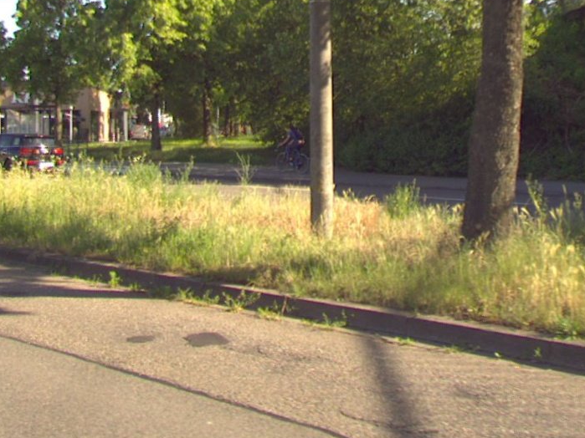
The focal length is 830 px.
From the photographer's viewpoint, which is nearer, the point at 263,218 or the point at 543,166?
the point at 263,218

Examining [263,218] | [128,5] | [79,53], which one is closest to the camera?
[263,218]

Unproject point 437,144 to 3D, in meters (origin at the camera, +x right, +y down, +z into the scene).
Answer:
(4.58, -2.33, 26.62)

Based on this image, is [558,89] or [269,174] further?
[269,174]

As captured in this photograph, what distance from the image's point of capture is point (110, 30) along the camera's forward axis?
36341 mm

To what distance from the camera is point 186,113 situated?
73048 millimetres

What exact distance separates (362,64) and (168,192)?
1890 centimetres

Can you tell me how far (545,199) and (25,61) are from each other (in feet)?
101

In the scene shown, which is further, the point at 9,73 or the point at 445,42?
the point at 9,73

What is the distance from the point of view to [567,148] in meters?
25.1

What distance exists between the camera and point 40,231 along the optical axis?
9.51 metres

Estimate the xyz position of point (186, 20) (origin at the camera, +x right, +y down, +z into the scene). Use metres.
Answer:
(-4.75, -8.56, 36.32)

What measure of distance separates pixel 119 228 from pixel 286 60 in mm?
22569

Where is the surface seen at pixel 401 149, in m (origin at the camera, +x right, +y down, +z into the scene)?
(3.50, -2.23, 27.16)

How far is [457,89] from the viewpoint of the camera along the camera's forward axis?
85.7 ft

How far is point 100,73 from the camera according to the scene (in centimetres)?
3553

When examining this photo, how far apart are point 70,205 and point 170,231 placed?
2926mm

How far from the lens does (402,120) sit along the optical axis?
2789 centimetres

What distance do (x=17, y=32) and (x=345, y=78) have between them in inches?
916

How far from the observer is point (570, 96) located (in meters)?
26.4

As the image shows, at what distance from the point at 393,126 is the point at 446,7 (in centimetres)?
490

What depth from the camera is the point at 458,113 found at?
2640 cm

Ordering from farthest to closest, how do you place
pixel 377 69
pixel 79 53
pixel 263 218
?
1. pixel 79 53
2. pixel 377 69
3. pixel 263 218
